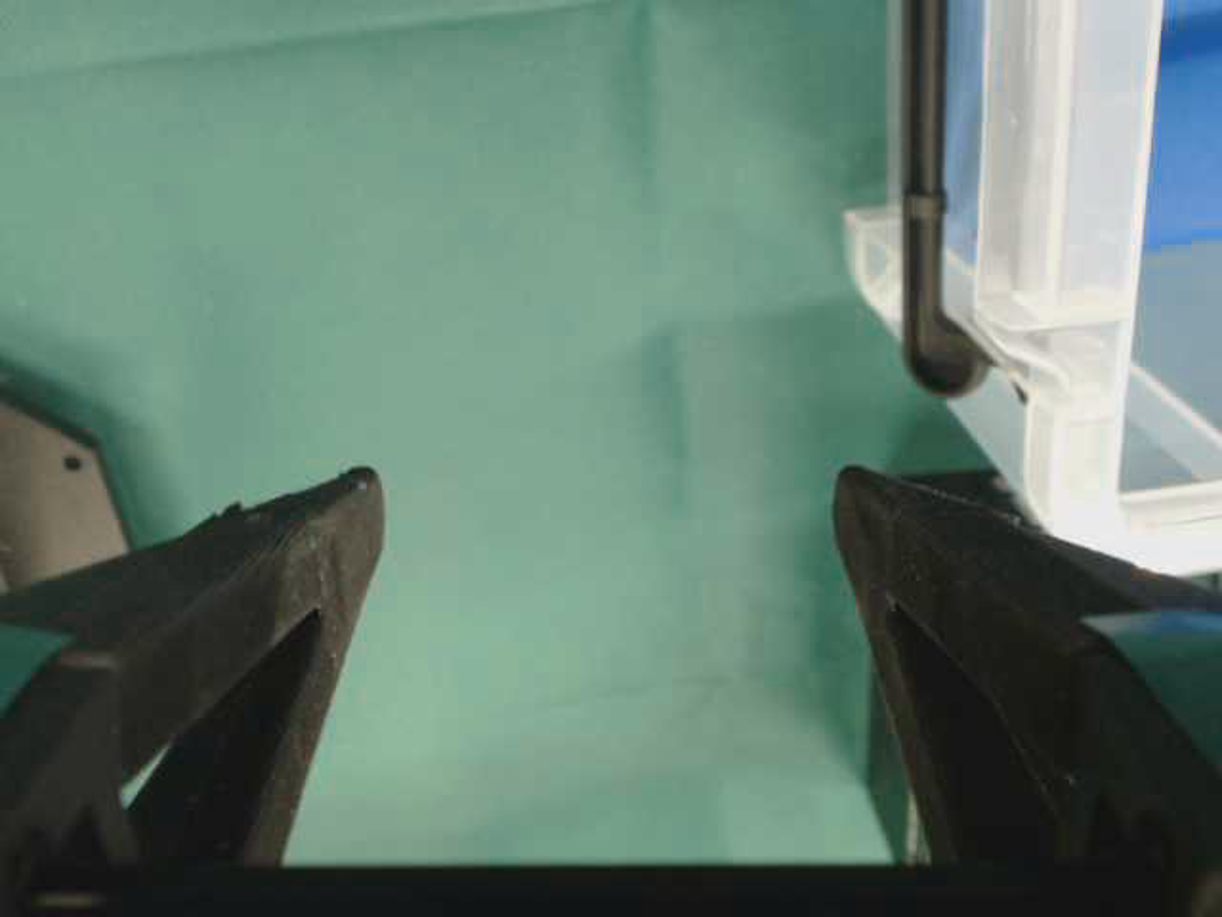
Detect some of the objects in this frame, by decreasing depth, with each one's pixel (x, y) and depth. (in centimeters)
- blue object: [1184, 190]; 36.6 cm
- black metal bracket: [938, 352]; 29.6 cm

